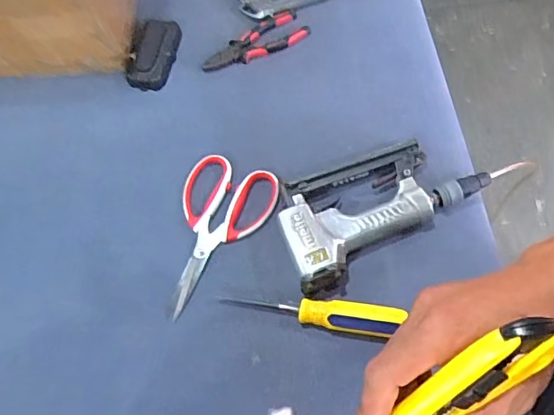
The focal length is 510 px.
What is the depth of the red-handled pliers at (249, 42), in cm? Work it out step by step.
Edge pixels: (202, 70), (308, 26)
Actual size across the view ≈ 16.0 cm
Size in pixels = √((308 − 202)² + (70 − 26)²) = 115 px
Distance = focal length × actual size / size in pixels = 510 × 16.0 / 115 = 71.0 cm
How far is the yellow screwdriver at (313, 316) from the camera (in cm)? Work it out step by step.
Edge pixels: (220, 299), (400, 325)
Actual size across the view ≈ 19.1 cm
Size in pixels = √((400 − 220)² + (325 − 299)²) = 182 px
Distance = focal length × actual size / size in pixels = 510 × 19.1 / 182 = 53.5 cm
